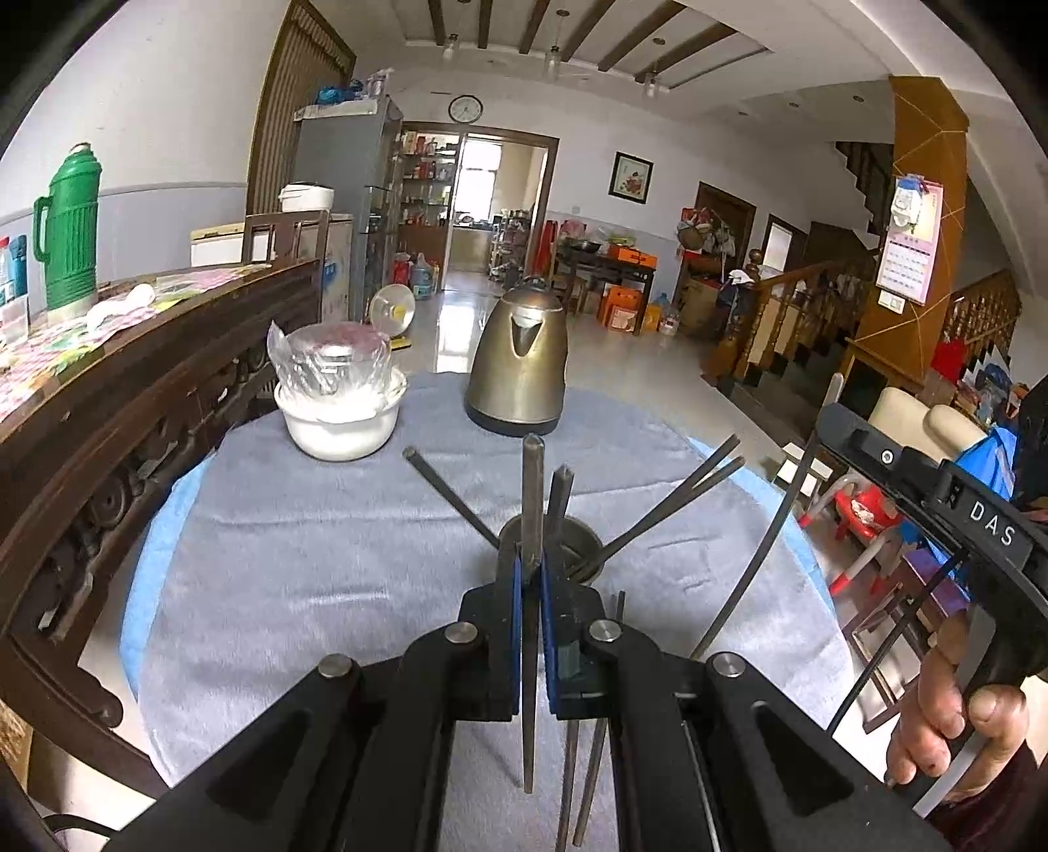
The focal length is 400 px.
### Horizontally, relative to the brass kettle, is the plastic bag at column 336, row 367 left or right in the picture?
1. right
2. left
2

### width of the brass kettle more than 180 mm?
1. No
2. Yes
1

